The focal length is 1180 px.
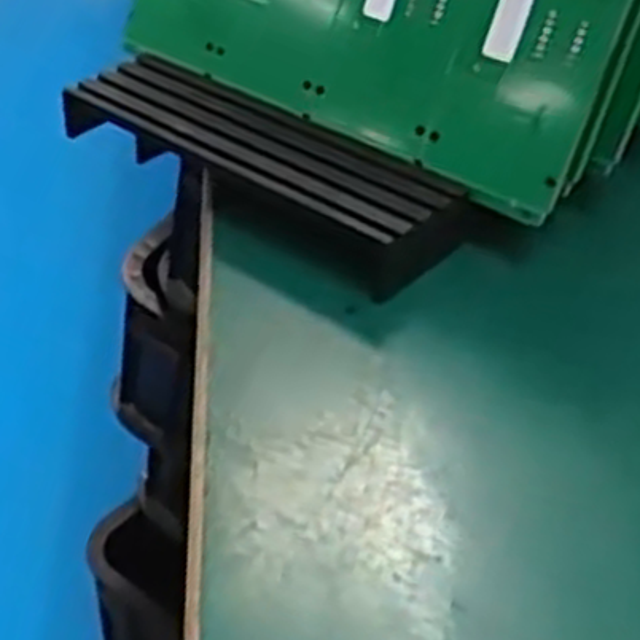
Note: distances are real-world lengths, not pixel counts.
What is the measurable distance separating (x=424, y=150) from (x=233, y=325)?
0.082 metres

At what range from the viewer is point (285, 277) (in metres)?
0.371

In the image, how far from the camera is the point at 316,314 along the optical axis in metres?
0.360

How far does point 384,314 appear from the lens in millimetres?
361

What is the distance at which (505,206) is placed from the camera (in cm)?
36.9

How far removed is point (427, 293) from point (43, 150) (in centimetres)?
211.3

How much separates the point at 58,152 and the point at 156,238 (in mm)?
1573

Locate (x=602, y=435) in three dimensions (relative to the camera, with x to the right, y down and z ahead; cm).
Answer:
(7.1, 2.9, 32.5)

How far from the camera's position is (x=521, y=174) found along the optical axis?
1.194 ft

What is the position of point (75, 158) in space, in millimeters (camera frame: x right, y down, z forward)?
(-494, -326, 2338)

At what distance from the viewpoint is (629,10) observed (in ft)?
1.140

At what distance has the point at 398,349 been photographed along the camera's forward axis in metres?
0.350

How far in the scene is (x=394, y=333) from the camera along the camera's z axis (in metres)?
0.355

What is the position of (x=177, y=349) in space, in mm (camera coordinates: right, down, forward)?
(-102, 21, 844)

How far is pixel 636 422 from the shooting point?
32.6cm
